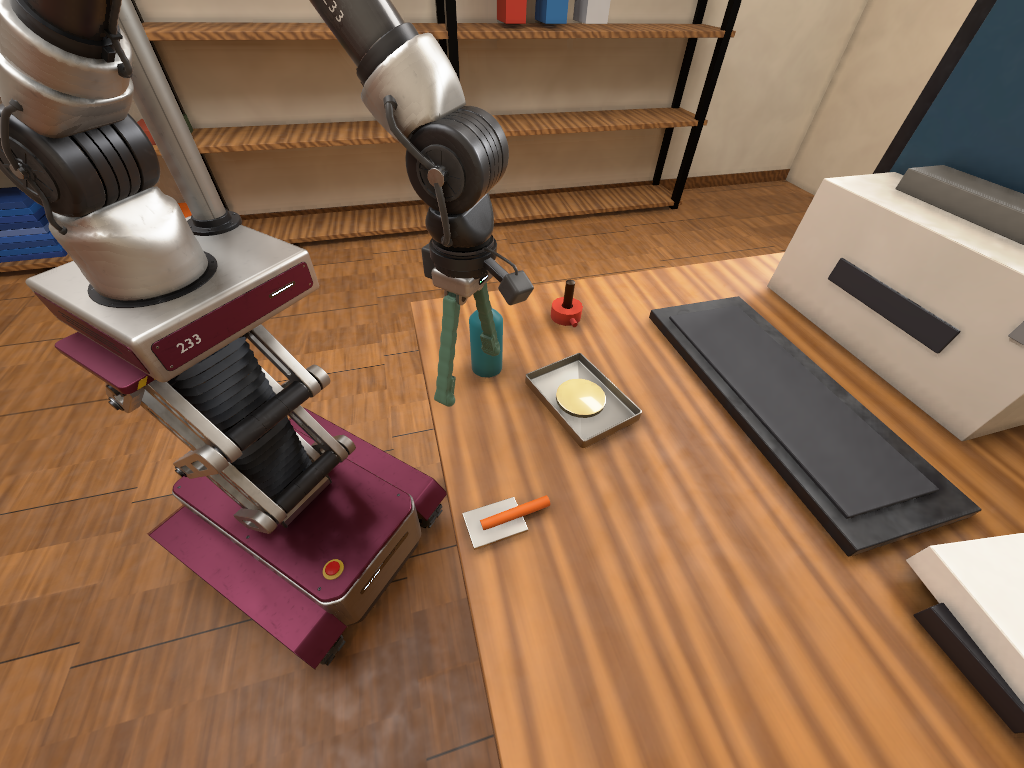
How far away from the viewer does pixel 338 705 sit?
1043 millimetres

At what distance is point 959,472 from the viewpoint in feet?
2.252

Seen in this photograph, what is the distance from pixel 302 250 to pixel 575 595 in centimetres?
69.0

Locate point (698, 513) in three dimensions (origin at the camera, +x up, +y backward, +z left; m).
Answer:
(-0.191, -0.623, -0.274)

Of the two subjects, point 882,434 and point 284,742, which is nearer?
point 882,434

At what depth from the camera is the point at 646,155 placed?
3.168m

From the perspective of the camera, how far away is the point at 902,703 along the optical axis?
1.538 ft

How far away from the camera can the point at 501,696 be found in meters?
0.463

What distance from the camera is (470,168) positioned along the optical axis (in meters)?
0.345

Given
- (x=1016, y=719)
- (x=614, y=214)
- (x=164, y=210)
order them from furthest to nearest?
1. (x=614, y=214)
2. (x=164, y=210)
3. (x=1016, y=719)

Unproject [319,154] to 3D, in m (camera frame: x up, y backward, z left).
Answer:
(1.406, -2.594, 1.179)

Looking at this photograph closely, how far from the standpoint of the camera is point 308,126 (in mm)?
2431

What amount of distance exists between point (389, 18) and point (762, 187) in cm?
410.4

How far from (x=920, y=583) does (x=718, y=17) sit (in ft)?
11.194

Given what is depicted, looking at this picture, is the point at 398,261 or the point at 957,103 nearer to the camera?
the point at 957,103

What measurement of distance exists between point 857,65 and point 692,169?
3.905ft

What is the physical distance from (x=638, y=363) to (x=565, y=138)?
2.656 meters

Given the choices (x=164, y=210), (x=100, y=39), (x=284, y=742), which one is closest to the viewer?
(x=100, y=39)

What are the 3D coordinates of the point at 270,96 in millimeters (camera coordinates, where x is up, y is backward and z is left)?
(1590, -2340, 1335)

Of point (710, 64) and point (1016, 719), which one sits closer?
point (1016, 719)

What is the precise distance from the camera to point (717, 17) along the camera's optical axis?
266.6 centimetres

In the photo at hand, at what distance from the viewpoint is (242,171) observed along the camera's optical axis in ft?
8.354

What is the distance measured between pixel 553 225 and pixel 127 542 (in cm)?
269.9
